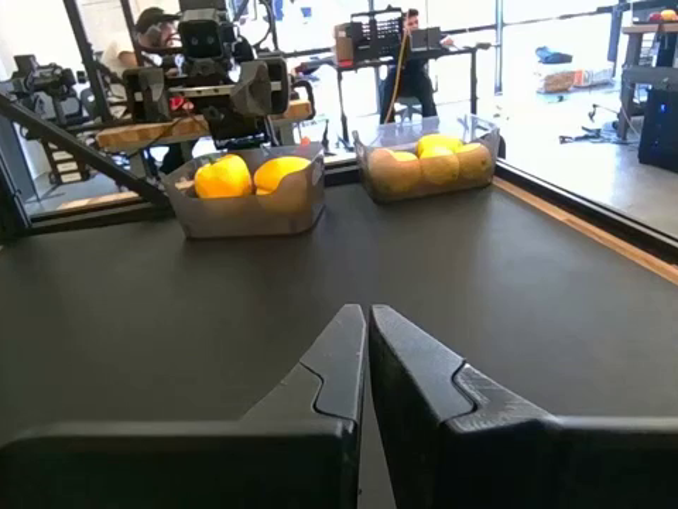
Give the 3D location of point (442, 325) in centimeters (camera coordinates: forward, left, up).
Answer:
(38.9, -8.7, -6.0)

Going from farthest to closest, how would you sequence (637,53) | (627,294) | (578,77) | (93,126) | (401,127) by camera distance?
1. (578,77)
2. (637,53)
3. (93,126)
4. (401,127)
5. (627,294)

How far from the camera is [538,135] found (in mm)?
3877

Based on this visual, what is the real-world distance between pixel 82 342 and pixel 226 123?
0.38 meters

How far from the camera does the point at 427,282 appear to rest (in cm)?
45.0

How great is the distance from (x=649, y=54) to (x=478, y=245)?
3819mm

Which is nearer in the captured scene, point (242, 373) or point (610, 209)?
point (242, 373)

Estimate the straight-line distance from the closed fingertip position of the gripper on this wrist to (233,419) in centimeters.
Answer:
24.6

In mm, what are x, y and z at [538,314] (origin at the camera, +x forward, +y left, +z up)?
(388, -168, -50)

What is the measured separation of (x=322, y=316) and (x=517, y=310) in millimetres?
171

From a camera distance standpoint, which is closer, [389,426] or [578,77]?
[389,426]

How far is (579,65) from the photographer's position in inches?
184.92

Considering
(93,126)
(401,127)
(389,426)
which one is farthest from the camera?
(93,126)

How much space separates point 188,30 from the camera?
51.2 centimetres

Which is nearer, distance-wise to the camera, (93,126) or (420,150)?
(420,150)

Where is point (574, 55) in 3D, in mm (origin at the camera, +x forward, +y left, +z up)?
(4678, -2408, 2032)

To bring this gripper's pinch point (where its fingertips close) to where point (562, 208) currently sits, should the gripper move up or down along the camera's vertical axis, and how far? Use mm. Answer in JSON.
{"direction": "up", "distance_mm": 74}

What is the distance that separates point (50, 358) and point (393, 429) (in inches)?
16.79

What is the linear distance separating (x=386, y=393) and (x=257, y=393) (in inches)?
10.87

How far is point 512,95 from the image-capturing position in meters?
4.78

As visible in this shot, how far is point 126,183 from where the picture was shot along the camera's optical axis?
68.5cm

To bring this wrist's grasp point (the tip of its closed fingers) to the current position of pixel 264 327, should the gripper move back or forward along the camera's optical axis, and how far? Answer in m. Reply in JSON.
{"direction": "forward", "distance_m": 0.307}

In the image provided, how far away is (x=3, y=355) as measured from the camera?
1.375 ft

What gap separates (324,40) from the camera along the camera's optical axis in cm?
413.6

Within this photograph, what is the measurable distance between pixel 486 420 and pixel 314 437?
0.102 feet

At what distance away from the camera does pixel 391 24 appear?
3910mm

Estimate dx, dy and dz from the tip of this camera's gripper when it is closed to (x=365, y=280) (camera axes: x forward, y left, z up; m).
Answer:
(0.357, -0.017, -0.009)
